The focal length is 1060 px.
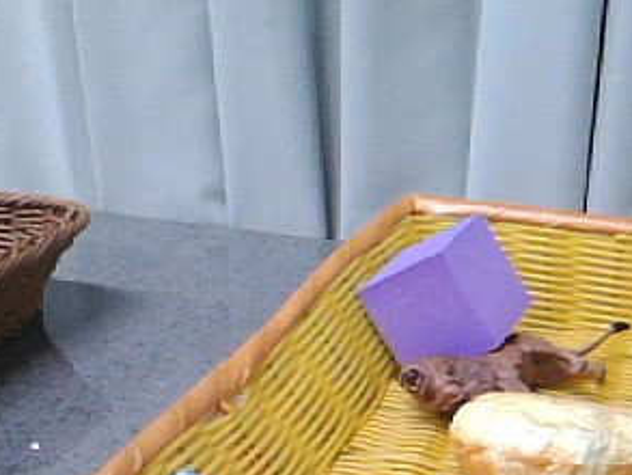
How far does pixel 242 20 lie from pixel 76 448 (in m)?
0.367

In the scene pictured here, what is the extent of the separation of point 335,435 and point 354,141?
1.074ft

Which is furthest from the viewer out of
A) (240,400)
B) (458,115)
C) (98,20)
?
(98,20)

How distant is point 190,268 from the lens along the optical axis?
77.5 centimetres

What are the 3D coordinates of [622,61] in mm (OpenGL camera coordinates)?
(202, 116, -700)

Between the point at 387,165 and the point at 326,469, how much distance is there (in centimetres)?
34.7

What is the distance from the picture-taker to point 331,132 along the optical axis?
32.21 inches

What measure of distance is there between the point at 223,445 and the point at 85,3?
0.478m

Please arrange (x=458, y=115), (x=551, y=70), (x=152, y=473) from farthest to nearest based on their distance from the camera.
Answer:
(x=458, y=115), (x=551, y=70), (x=152, y=473)

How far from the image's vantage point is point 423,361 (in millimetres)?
543

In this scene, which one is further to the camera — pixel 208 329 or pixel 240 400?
pixel 208 329

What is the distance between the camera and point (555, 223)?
0.625 m

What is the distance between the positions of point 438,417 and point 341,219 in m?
0.305

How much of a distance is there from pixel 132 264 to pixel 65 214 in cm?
11.8

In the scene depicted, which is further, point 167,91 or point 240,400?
point 167,91

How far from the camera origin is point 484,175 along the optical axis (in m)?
0.772

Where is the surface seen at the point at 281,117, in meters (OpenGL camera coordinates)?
(-0.025, 0.089, -0.807)

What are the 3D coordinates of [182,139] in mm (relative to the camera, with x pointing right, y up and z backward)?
(-104, 76, -851)

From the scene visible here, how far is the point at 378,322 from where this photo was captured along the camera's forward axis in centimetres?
56.5

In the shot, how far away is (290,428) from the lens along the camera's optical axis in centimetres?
49.7

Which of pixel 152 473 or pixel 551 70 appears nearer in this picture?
pixel 152 473

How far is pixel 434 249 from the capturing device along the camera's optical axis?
543 mm

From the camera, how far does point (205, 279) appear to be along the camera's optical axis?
0.753 metres
